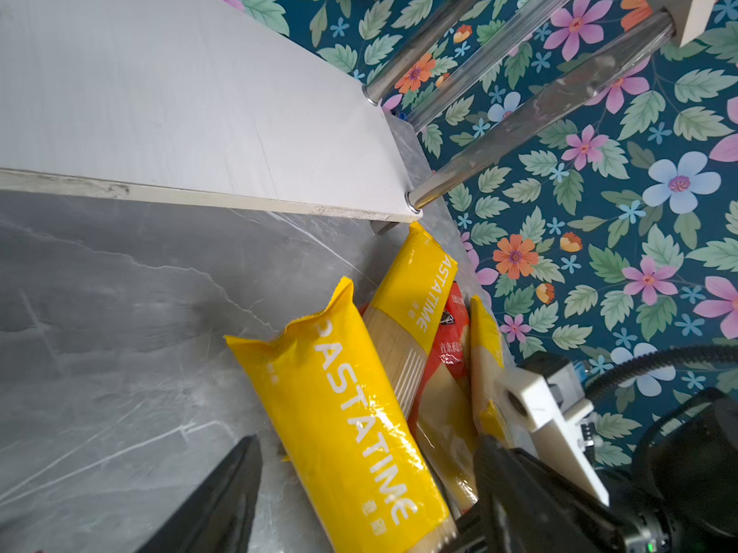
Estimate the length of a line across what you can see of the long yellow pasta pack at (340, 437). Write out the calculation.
Real span ~ 7.6 cm
Opposite edges: (291, 463), (399, 408)
Apparent span = sqrt((399 - 291)**2 + (463 - 408)**2) = 121 px
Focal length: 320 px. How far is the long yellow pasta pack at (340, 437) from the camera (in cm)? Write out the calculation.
Distance from the camera = focal length * real span / apparent span = 320 * 7.6 / 121 = 20.1 cm
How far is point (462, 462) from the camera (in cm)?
32.7
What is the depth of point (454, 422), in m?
0.34
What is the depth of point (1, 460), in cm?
14.9
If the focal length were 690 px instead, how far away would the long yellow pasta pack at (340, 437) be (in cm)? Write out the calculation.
Distance from the camera = focal length * real span / apparent span = 690 * 7.6 / 121 = 43.3 cm
